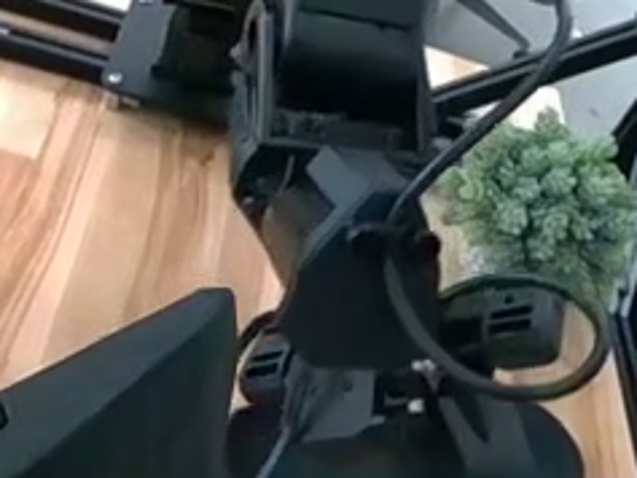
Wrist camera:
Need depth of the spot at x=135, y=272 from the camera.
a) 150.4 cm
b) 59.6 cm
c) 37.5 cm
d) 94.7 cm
b
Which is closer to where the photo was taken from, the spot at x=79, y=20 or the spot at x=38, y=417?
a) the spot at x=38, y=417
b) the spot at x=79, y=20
a
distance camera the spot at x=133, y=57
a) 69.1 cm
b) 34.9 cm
a
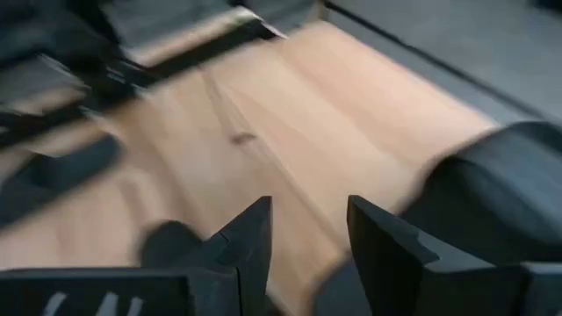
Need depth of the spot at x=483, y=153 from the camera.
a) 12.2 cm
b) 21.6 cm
b
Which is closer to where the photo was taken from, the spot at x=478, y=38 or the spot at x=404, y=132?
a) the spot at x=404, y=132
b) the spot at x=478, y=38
a
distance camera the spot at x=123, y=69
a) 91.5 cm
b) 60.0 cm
b
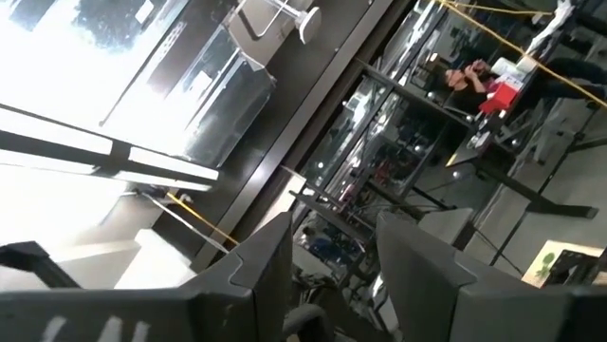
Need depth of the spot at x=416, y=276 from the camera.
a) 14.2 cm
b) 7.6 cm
b
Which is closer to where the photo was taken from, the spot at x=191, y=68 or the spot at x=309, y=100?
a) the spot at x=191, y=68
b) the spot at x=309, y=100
a
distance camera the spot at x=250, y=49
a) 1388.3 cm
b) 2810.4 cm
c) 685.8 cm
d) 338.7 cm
d
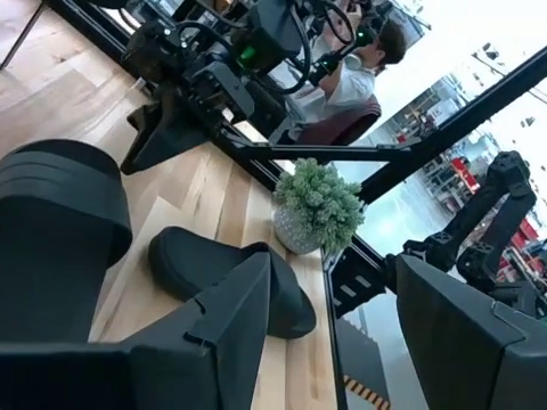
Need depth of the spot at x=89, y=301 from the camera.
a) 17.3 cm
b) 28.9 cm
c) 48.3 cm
b
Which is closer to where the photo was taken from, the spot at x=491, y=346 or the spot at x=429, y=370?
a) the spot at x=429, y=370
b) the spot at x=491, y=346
b
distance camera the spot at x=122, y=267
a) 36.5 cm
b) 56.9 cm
a
